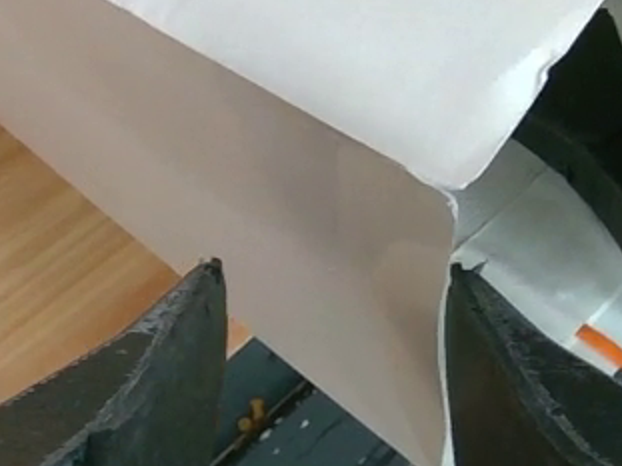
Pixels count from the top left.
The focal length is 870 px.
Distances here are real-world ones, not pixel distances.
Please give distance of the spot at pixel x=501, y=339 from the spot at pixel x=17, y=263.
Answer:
272 millimeters.
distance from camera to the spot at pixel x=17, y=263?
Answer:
342 millimeters.
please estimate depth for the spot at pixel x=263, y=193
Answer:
151 millimeters.
